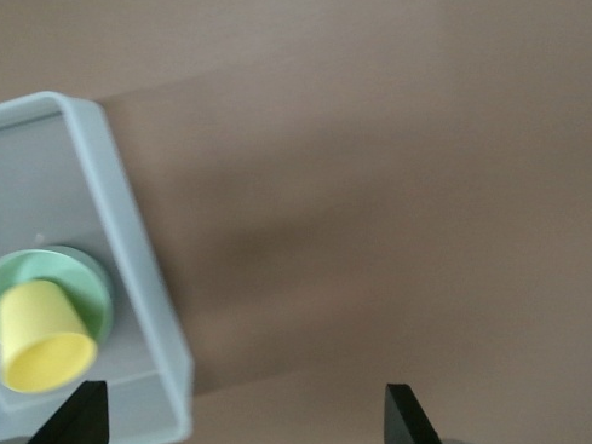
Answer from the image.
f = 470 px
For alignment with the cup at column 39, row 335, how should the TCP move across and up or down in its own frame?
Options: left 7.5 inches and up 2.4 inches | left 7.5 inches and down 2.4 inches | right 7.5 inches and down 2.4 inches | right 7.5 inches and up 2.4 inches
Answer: left 7.5 inches and down 2.4 inches
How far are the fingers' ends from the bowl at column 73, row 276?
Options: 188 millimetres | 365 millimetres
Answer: 365 millimetres
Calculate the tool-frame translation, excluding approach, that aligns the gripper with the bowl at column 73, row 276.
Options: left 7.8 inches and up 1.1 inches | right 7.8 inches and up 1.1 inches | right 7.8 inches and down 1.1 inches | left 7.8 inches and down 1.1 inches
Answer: left 7.8 inches and down 1.1 inches
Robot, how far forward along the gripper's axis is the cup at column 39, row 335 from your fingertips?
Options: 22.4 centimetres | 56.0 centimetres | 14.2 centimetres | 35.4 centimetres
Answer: 22.4 centimetres
